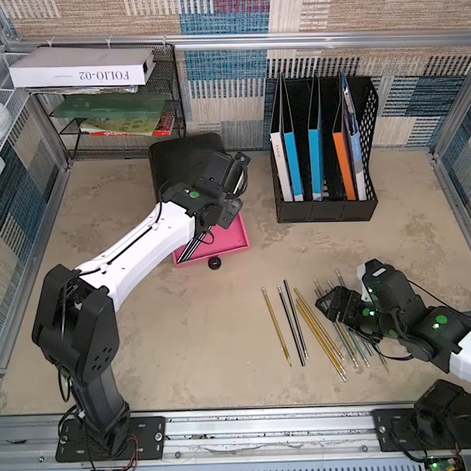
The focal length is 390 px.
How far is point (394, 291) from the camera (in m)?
0.615
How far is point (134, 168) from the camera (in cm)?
120.3
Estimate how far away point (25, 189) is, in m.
1.060
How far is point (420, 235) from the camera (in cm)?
103.8
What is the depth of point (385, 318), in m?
0.665
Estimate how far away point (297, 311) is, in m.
0.908
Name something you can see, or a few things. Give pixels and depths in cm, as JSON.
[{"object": "white binder", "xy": [279, 151], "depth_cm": 88.2}, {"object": "black mesh file holder", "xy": [363, 89], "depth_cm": 105.2}, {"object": "orange folder", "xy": [338, 137], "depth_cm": 86.7}, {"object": "green book", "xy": [143, 104], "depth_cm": 104.5}, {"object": "teal folder", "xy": [315, 132], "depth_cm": 84.2}, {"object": "black mesh wire shelf", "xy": [87, 122], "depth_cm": 101.6}]
